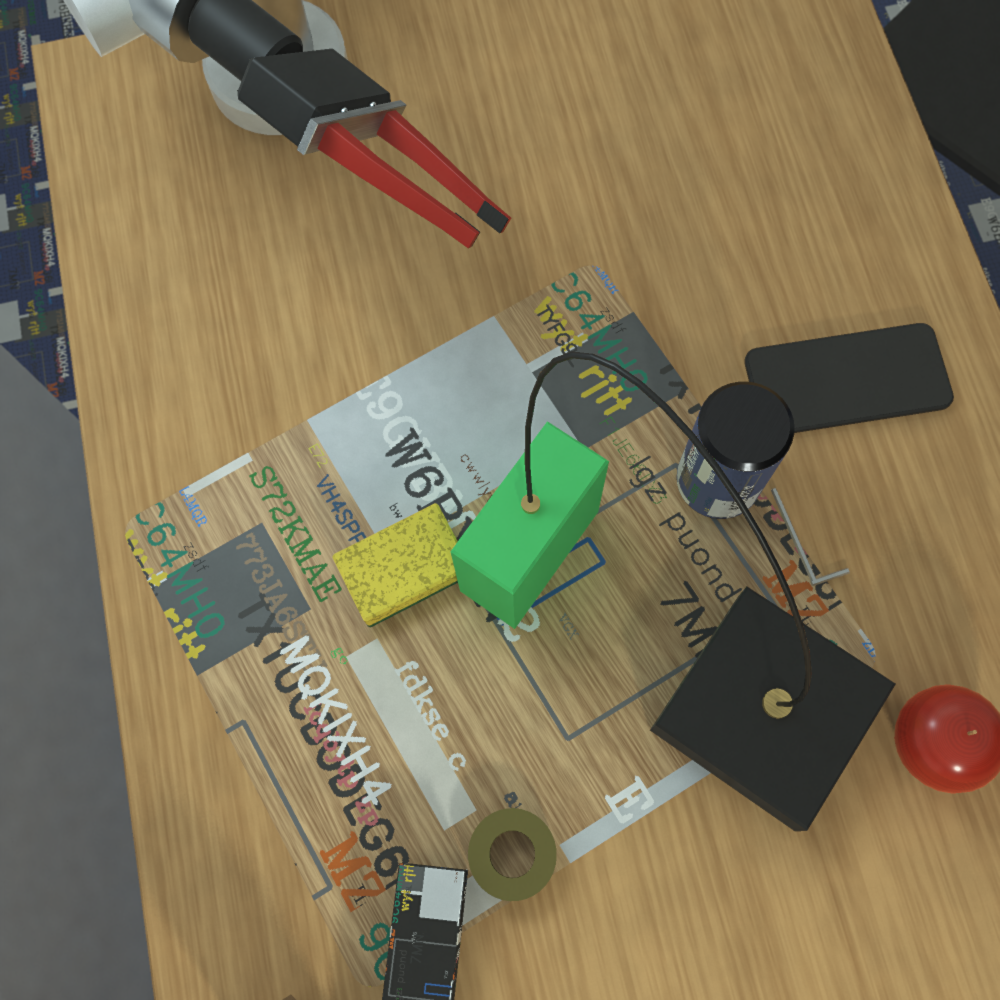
**Is the spot at column 681, row 447 located more distant from the camera compared to the can near column 739, row 445? Write 1 for yes and 0 for no.**
1

**What's the depth to the hex key near column 800, row 549? Answer in inches. Answer in a sentence.**
I'd say 33.7in.

**Give me the depth of the spot at column 623, row 717. Answer in inches. Answer in a sentence.**
That's 32.4in.

**How far from the camera would you say the phone near column 855, row 376 is? Answer in inches. Tell me briefly.**
Roughly 35.2in.

**Which of the spot at column 340, row 171 or the spot at column 117, row 889 is the shorter distance from the camera? Answer in a sentence.**
I'd say the spot at column 340, row 171.

**Depth to the spot at column 942, row 535, please. Answer in inches. Tell me briefly.**
Roughly 33.9in from the viewpoint.

